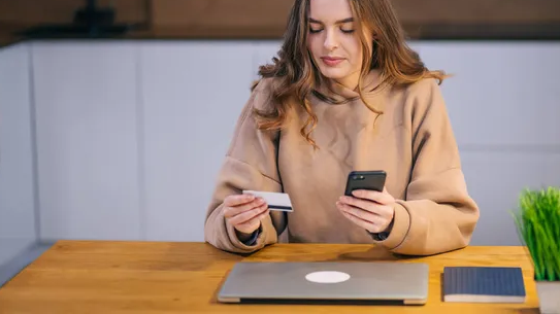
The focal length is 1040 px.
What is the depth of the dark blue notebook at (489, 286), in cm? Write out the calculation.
Edge pixels: (441, 283), (524, 285)
Physical size ≈ 15.5 cm
Size in the image = √((524 − 441)² + (285 − 283)²) = 83 px
Depth = focal length × physical size / size in the image = 1040 × 15.5 / 83 = 194.2 cm
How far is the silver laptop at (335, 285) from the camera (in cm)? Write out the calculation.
Edge pixels: (223, 281), (429, 282)
Physical size ≈ 38.8 cm
Size in the image = √((429 − 223)² + (282 − 281)²) = 206 px
Depth = focal length × physical size / size in the image = 1040 × 38.8 / 206 = 195.9 cm
